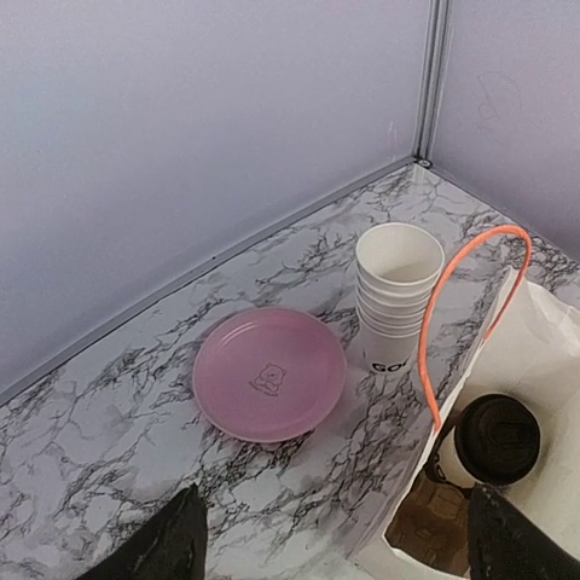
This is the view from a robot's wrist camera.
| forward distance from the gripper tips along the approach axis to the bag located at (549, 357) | 7.5 inches |
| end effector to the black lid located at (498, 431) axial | 7.6 inches |
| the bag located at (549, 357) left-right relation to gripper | right |
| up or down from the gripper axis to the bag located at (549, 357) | down |
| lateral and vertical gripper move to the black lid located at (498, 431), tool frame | 5.8 inches right, then 6.4 inches down |
